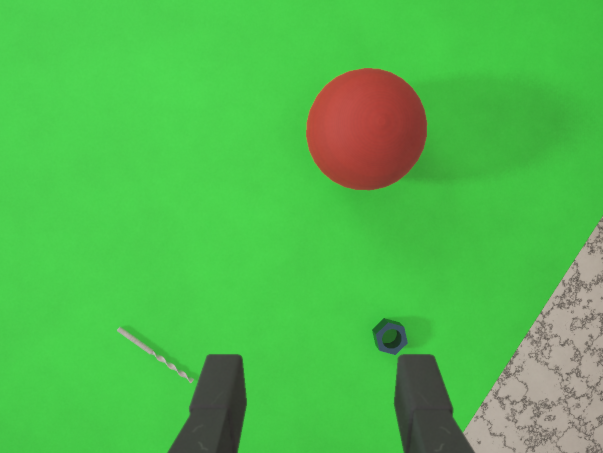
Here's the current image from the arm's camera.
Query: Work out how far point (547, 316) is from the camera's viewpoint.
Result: 48.5 in.
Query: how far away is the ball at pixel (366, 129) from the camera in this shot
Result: 8.2 in.
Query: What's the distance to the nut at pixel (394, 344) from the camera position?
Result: 11.1 in.
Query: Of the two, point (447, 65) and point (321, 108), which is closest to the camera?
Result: Point (321, 108).
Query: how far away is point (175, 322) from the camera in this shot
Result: 10.7 in.
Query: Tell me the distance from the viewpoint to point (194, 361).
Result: 10.8 in.
